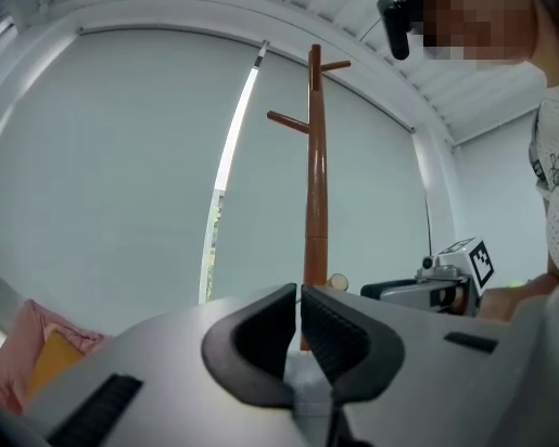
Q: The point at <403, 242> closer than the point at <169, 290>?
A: no
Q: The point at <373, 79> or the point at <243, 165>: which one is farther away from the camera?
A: point at <373, 79>
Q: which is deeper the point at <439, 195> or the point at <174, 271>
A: point at <439, 195>
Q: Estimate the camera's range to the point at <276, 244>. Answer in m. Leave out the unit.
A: 0.646
